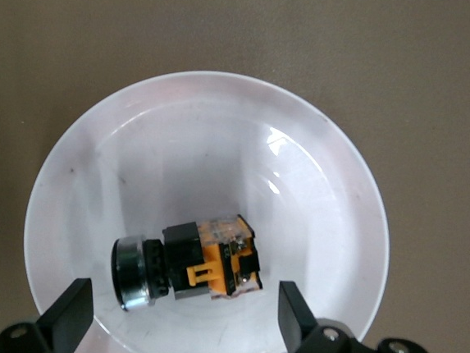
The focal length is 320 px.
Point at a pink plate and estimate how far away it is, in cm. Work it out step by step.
Pixel: (191, 139)
Opposite edges: (25, 220), (386, 220)
Apparent size = 386 - 25 = 361 px
Real size ≈ 17.9 cm
Depth = focal length · real size / apparent size = 320 · 17.9 / 361 = 15.9 cm
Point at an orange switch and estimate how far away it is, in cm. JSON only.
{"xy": [206, 265], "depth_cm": 14.6}
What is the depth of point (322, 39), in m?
0.161
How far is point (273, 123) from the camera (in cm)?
16.3
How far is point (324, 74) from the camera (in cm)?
16.4
